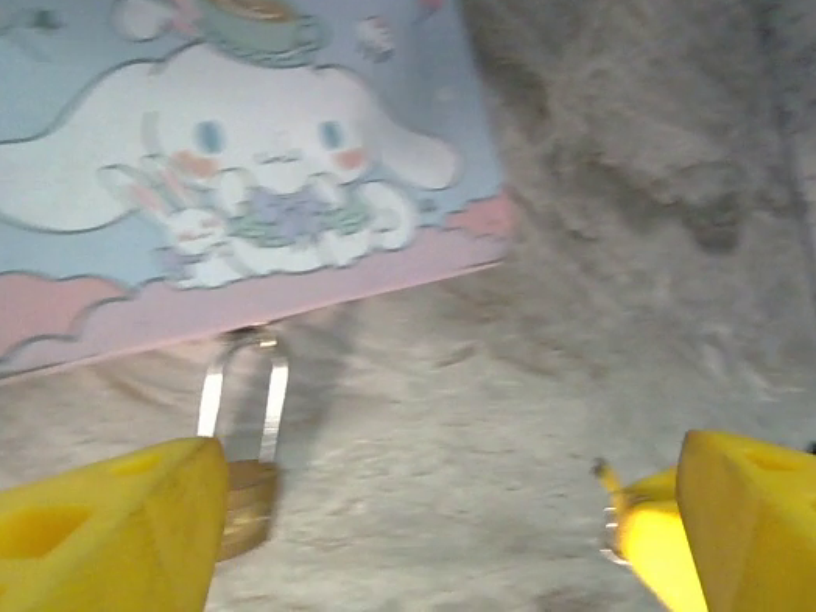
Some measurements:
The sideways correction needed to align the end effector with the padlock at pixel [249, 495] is 59 mm left.
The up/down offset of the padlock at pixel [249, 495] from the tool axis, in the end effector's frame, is 82 mm down.
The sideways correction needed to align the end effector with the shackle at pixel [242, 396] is 69 mm left.
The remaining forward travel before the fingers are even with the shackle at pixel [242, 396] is 98 mm.
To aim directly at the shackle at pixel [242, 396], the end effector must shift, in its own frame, down.
